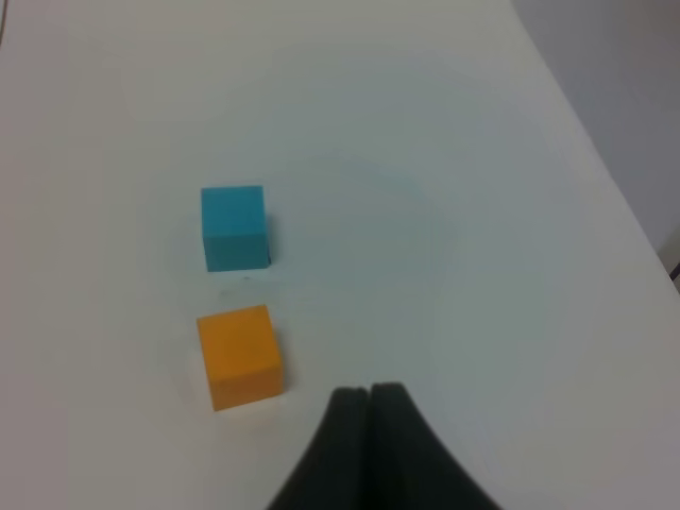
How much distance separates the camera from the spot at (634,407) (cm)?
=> About 40.2 cm.
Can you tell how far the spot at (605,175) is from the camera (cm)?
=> About 53.2 cm.
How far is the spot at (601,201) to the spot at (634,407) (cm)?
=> About 17.8 cm.
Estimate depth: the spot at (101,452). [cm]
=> About 35.8 cm.
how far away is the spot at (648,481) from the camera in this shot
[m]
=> About 0.373 m.
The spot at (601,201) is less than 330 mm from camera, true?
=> No.
